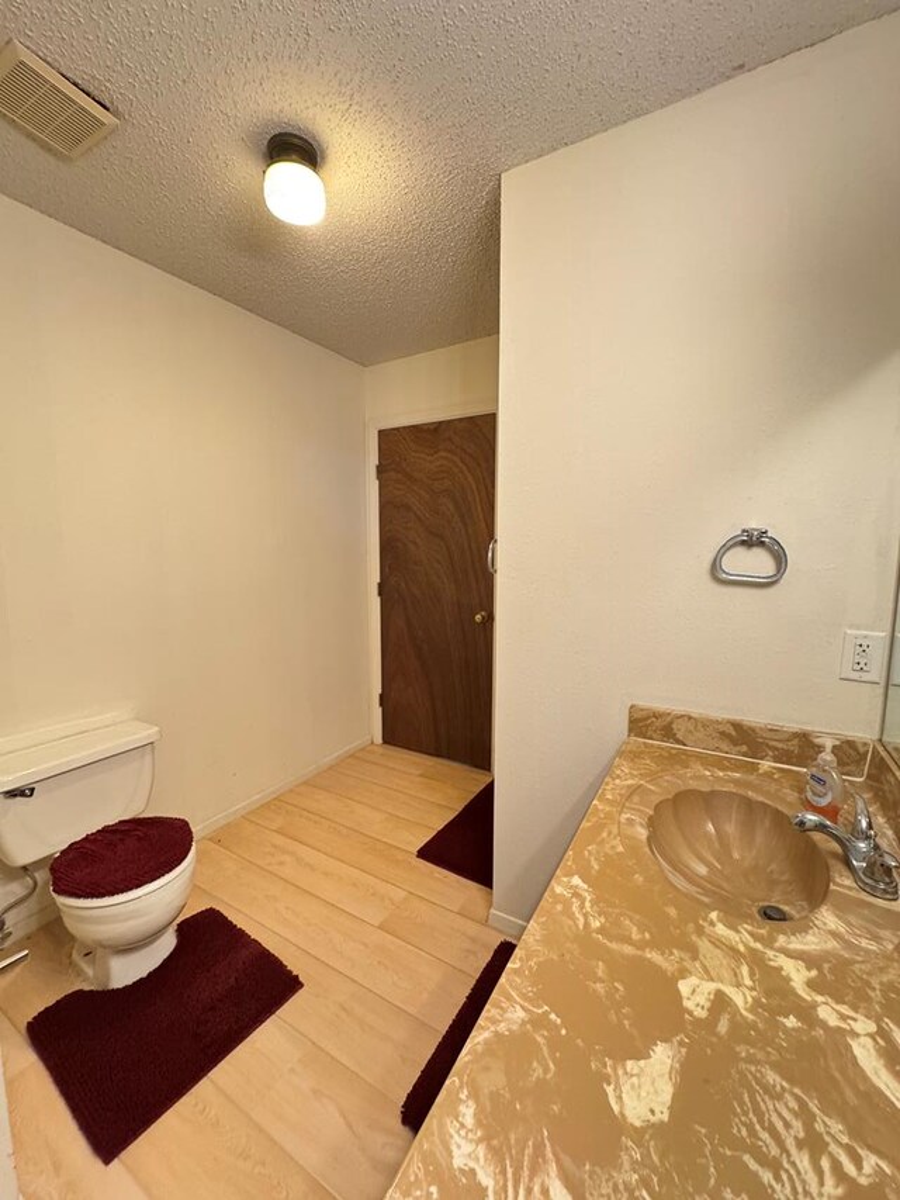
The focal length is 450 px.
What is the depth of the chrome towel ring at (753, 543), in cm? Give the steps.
Endpoints: (711, 559), (788, 559)
Real span ≈ 19.5 cm
Span in pixels = 788 - 711 = 77 px
Distance from the camera = focal length · real span / span in pixels = 450 · 19.5 / 77 = 114.0 cm
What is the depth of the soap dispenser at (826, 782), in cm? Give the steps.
Endpoints: (828, 740), (822, 816)
Real span ≈ 16.2 cm
Span in pixels = √((828 - 822)² + (816 - 740)²) = 76 px
Distance from the camera = focal length · real span / span in pixels = 450 · 16.2 / 76 = 95.9 cm
